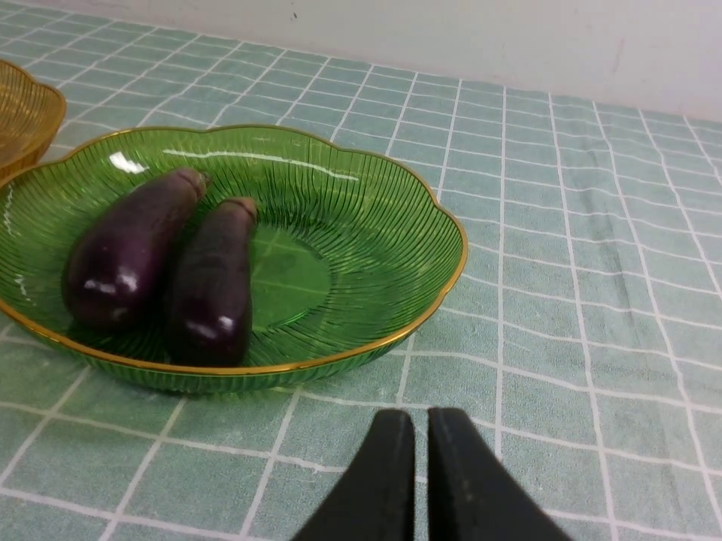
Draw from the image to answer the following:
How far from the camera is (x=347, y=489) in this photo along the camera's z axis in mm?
88

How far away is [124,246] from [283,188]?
14.4cm

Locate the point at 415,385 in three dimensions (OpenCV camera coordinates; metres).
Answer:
(0.027, 0.056, 0.330)

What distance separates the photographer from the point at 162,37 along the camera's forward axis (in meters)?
0.741

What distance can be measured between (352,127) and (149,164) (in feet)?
0.683

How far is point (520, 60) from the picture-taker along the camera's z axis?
720 mm

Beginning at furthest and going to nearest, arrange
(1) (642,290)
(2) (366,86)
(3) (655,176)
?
1. (2) (366,86)
2. (3) (655,176)
3. (1) (642,290)

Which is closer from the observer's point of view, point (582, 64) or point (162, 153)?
point (162, 153)

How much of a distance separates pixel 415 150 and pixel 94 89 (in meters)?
0.281

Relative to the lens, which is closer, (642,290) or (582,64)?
(642,290)

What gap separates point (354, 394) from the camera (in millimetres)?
322

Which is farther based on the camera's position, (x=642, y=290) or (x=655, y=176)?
(x=655, y=176)

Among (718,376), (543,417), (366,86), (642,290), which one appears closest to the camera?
(543,417)

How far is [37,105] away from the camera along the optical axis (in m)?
0.491

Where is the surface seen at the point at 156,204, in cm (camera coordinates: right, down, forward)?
(-11.0, -3.5, 37.7)

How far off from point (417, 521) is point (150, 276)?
169 mm

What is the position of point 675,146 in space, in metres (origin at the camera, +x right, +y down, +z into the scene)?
(0.298, -0.118, 0.635)

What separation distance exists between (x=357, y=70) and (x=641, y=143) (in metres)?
0.298

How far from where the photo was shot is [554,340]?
0.371 m

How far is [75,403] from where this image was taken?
30.5 centimetres

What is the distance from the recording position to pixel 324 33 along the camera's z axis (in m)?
0.748

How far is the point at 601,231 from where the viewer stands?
0.482 meters

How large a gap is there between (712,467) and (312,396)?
185mm
